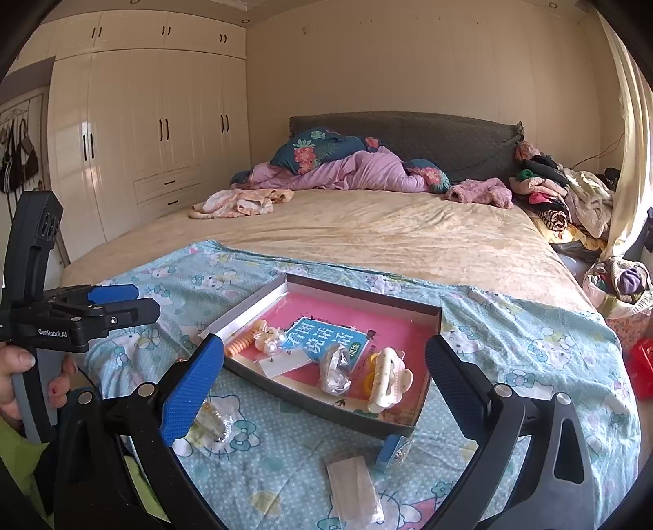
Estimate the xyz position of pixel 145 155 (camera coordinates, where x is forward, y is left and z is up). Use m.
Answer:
(1.639, 1.594, 0.996)

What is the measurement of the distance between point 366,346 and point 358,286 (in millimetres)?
173

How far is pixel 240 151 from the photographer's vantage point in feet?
8.838

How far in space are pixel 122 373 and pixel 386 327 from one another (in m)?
0.447

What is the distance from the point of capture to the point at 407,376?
25.1cm

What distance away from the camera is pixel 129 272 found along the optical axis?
571 millimetres

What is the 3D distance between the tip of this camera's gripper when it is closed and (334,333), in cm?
25.4

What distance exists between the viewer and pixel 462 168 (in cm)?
163.3

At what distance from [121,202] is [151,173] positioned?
0.399 m

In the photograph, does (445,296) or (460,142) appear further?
(460,142)

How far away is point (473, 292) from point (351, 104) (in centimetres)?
228.7

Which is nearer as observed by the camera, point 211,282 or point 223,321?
point 223,321

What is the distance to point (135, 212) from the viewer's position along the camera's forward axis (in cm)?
172.0

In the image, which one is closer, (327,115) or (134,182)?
(134,182)

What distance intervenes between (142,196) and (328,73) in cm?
216.0

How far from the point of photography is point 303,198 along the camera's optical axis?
134.4 cm

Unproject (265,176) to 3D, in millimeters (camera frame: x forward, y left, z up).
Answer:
(1491, 371, 579)

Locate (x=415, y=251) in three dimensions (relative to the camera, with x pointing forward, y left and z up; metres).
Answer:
(0.661, -0.251, 0.044)

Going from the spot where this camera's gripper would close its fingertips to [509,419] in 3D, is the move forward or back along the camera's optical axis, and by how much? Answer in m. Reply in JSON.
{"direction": "back", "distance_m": 0.081}

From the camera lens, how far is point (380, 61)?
1.726 meters

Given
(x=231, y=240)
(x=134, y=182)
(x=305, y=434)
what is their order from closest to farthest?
(x=305, y=434) → (x=231, y=240) → (x=134, y=182)

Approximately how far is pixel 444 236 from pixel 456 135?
4.683 feet

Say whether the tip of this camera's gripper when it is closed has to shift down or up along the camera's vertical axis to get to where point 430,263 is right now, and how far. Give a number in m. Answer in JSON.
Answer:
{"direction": "up", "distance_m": 0.048}

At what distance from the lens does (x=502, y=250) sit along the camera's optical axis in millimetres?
660

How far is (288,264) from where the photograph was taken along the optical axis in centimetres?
59.8

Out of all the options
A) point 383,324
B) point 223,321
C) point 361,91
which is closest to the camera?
point 223,321

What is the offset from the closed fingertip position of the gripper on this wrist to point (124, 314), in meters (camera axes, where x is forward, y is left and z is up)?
(-0.003, 0.135, 0.005)
